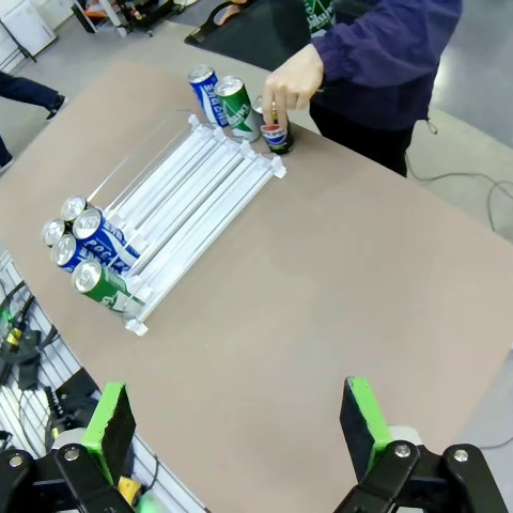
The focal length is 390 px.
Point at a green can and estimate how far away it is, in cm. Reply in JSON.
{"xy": [93, 280], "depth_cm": 51.8}
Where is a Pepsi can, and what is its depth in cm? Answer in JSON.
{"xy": [100, 237], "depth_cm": 57.3}
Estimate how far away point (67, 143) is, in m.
0.899
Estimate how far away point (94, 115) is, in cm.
91.4
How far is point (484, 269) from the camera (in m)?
0.511
